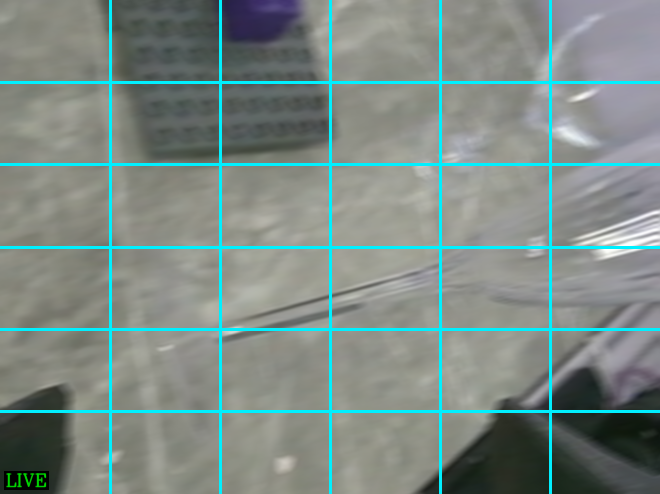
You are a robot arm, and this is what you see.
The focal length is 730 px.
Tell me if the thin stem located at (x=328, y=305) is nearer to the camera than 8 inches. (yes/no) no
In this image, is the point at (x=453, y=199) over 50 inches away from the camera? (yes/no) no
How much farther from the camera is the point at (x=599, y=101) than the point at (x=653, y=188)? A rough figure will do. approx. 10 inches
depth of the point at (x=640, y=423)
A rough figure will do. approx. 17 inches
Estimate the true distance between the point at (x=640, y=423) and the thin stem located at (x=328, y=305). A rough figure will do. approx. 8 inches
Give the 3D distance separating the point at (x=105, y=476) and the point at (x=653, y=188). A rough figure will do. approx. 12 inches
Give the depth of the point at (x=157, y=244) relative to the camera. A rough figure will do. approx. 17 inches
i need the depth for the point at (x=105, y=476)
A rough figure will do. approx. 15 inches
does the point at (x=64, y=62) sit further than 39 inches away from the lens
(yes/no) no
